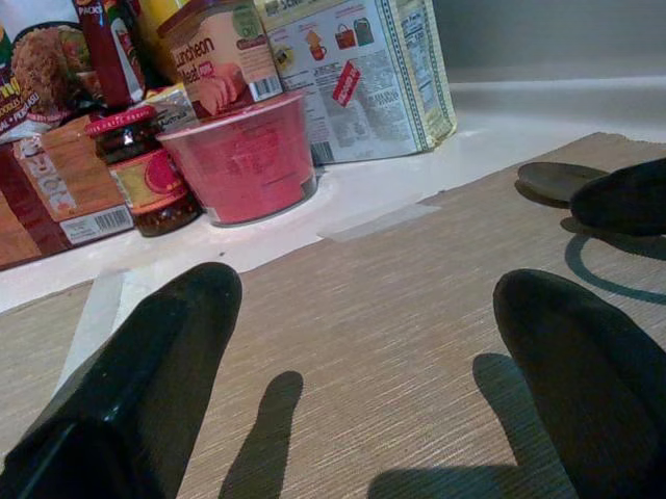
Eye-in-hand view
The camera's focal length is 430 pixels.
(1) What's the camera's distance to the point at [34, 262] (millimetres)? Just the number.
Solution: 417
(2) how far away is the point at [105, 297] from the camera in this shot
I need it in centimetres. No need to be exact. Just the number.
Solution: 29
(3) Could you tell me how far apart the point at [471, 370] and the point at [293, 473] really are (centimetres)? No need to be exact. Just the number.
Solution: 7
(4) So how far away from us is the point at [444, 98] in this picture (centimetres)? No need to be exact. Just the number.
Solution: 41
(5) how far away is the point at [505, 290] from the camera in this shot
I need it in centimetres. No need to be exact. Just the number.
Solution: 10
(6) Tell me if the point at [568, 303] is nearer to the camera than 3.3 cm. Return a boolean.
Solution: False
